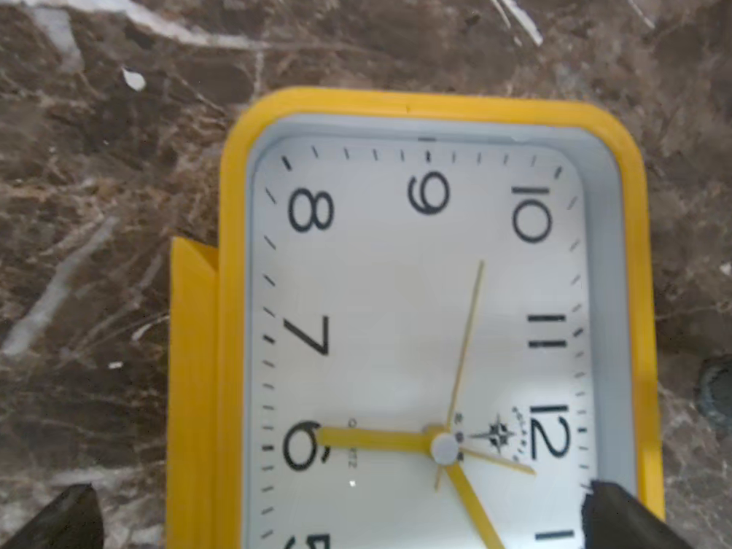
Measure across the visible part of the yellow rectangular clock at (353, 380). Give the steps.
True size: about 10.9 cm
Edge pixels: (170, 380), (655, 380)
Size in the image = 655 - 170 = 485 px
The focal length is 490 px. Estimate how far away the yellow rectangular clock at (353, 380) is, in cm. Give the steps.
Distance from the camera = focal length * true size / size in the image = 490 * 10.9 / 485 = 11.0 cm
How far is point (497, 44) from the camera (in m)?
0.15
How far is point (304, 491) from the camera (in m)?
0.11
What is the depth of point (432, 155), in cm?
12.1
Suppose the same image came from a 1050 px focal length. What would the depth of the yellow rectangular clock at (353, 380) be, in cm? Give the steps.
Distance from the camera = focal length * true size / size in the image = 1050 * 10.9 / 485 = 23.6 cm
